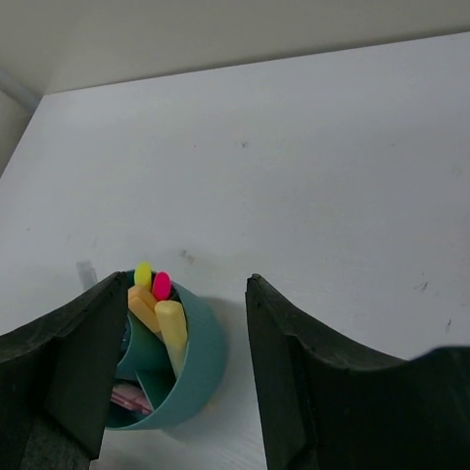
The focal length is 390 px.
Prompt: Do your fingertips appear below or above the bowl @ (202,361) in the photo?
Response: above

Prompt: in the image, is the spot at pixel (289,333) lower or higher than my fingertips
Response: lower

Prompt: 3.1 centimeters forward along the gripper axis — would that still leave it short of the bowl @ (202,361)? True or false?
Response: true

